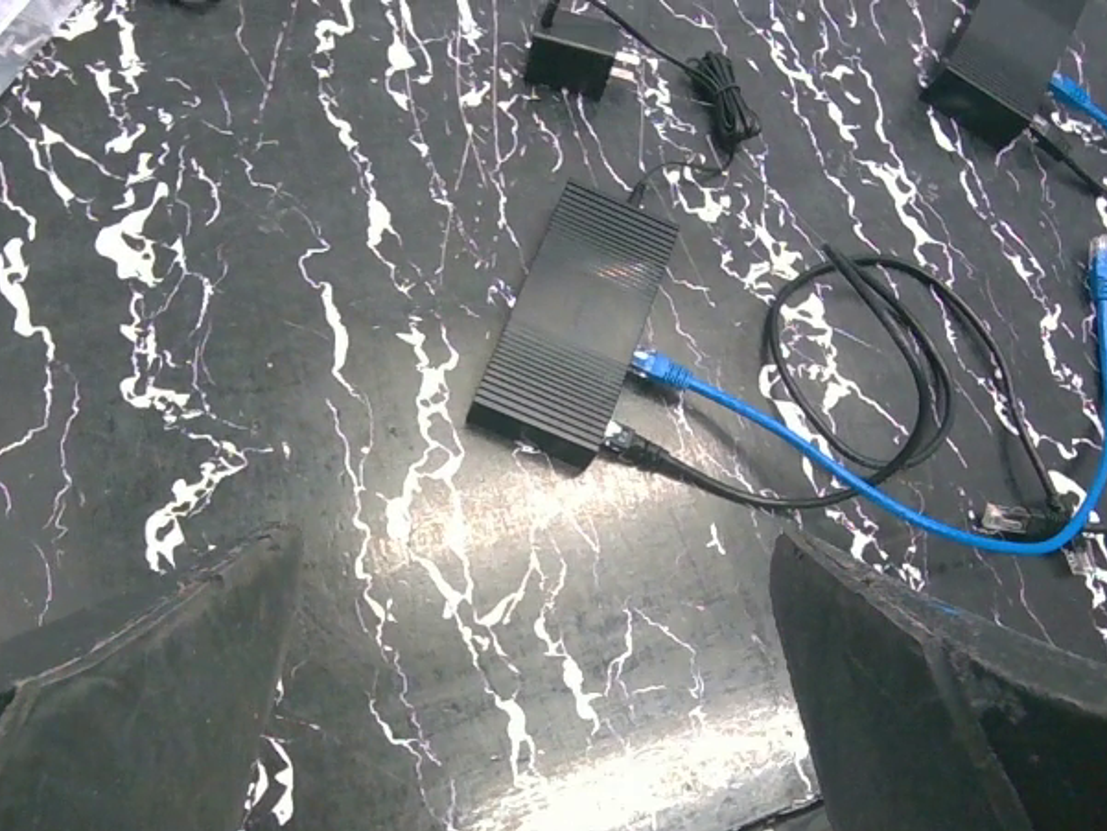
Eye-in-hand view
Measure the width of the black adapter at column 551, row 386 from the image. Answer in m.
Roughly 0.064 metres
How far back from the lens is the plug at column 579, row 59 (m)?
Roughly 0.450 metres
What is the direct line distance between the plug at column 579, row 59 and the black adapter at column 551, row 386 (m)?
Roughly 0.201 metres
